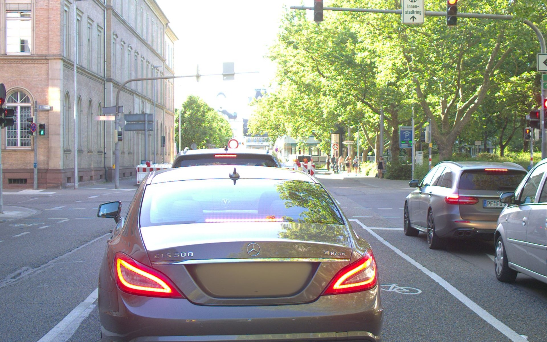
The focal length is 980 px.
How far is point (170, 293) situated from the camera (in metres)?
5.53

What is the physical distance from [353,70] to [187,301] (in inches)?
2426

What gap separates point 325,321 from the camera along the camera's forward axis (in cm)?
561

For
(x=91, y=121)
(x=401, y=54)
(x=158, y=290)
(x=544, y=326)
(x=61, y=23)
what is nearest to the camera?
(x=158, y=290)

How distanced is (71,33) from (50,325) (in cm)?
3711

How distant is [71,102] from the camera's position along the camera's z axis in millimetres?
44504

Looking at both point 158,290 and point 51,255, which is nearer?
point 158,290

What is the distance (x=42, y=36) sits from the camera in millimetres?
44361

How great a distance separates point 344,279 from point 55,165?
131 ft

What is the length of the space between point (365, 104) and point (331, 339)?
63.6 metres

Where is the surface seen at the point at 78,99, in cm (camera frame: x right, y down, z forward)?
(-927, -325, 4682)

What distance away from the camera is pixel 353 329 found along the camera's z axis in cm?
573

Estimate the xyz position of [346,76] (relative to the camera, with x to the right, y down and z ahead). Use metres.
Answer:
(5.03, -6.10, 65.81)

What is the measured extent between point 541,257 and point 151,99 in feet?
204

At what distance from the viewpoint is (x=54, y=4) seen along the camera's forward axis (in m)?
44.3

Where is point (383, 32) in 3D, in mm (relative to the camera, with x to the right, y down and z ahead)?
(5713, -6884, 49928)

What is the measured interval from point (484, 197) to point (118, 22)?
44.1m

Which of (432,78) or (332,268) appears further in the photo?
(432,78)

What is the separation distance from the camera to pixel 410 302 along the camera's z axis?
33.9 feet

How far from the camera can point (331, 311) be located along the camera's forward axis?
5806mm

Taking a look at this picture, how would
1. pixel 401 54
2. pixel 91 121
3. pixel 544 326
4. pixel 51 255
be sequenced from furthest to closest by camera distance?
pixel 401 54 > pixel 91 121 > pixel 51 255 > pixel 544 326

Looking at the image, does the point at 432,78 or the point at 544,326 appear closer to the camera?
the point at 544,326

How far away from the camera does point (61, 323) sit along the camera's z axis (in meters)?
9.15
